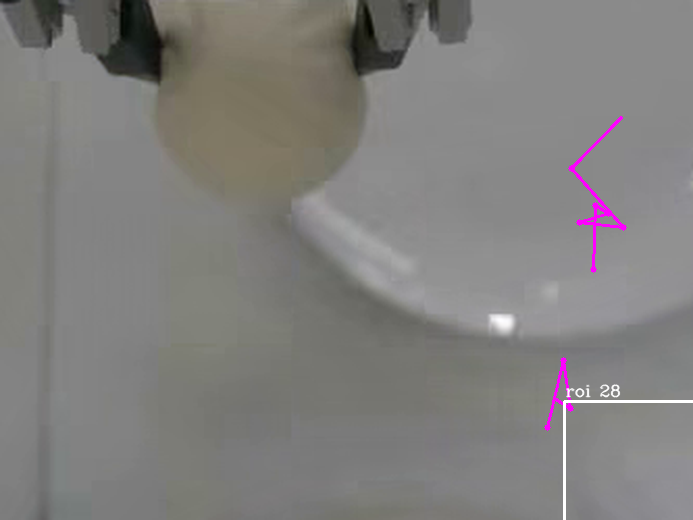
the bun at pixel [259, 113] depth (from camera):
0.22 m
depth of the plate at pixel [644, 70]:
0.36 m
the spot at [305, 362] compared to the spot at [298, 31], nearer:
the spot at [298, 31]
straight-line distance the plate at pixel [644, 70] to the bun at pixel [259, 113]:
0.24 m
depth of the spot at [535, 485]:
0.41 m
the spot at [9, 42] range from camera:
0.44 m
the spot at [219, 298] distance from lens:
0.45 m
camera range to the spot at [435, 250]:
0.39 m
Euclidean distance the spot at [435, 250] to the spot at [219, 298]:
0.15 m
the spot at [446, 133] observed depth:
0.40 m
